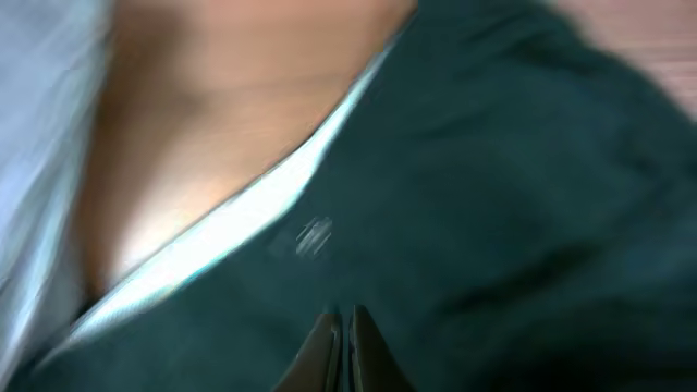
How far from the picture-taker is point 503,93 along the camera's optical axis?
255 mm

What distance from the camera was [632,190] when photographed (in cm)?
26.7

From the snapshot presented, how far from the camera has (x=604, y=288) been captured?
0.258 meters

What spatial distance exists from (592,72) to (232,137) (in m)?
0.272

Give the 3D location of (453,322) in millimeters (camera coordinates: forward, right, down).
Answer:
(238, 71, 85)

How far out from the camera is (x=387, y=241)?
0.766 ft

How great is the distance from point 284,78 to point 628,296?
296 mm

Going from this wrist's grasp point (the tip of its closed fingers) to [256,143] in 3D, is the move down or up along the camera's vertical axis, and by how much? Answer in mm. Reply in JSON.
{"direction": "up", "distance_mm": 68}

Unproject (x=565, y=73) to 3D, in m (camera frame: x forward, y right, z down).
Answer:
(0.264, 0.163, -0.093)

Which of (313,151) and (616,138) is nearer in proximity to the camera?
(313,151)

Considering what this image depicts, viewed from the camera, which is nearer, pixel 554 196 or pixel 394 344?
pixel 394 344

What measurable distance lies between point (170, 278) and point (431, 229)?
16.8 centimetres

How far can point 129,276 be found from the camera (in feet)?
0.687

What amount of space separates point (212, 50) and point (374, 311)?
198 mm

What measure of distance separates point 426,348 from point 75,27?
294mm

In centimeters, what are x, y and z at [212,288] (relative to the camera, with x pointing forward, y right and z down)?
(21.5, -8.3, 5.5)

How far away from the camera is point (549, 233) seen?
254 millimetres

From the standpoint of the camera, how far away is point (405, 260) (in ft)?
0.771

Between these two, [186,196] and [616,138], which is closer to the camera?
[186,196]

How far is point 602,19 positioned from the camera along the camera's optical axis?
279mm

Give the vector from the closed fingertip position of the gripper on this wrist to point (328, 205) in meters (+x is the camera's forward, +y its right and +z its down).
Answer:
(0.133, -0.012, -0.028)

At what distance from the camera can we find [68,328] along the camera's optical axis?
198mm

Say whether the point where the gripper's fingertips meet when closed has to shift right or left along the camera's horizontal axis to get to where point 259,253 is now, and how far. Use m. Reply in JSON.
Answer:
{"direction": "left", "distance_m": 0.055}

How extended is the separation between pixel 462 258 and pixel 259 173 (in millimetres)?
147

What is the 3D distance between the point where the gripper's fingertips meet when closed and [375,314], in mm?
143
